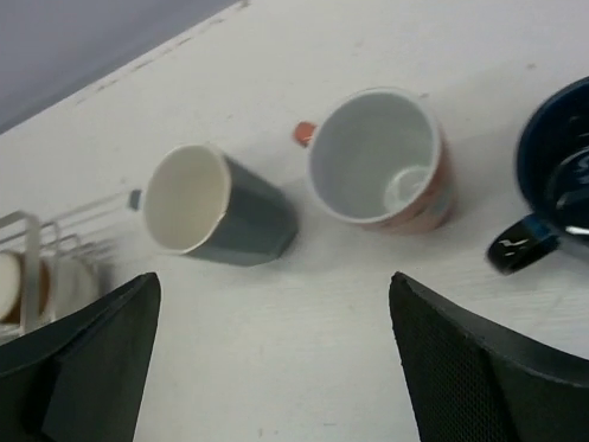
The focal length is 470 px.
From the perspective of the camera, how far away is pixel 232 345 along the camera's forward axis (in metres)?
0.405

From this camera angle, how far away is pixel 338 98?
40.4cm

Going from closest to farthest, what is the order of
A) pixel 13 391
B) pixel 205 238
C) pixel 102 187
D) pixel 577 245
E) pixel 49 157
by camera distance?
1. pixel 13 391
2. pixel 577 245
3. pixel 205 238
4. pixel 102 187
5. pixel 49 157

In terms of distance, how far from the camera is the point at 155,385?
17.31 inches

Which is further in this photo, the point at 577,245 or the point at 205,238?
the point at 205,238

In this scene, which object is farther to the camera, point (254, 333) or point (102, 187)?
point (102, 187)

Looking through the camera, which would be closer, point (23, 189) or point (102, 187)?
point (102, 187)

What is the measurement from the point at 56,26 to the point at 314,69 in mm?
345

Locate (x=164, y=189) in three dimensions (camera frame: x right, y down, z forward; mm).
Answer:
(-98, -24, 347)

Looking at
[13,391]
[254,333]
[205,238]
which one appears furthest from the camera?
[254,333]

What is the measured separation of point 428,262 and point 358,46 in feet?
0.648

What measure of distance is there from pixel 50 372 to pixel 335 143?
0.814 feet

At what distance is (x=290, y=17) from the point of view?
45.2 centimetres

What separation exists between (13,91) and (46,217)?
0.214 metres

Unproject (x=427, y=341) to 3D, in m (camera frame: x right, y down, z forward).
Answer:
(0.032, 0.029, 0.114)

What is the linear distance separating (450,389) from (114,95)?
0.573 m

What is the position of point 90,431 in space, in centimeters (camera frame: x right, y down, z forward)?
(-4.2, 4.3, 9.3)

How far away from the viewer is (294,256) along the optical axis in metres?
0.392

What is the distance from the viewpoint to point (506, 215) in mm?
317

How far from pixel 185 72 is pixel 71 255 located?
0.255 metres

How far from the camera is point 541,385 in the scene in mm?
66

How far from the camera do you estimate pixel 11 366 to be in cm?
7.3

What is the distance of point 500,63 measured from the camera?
341 mm
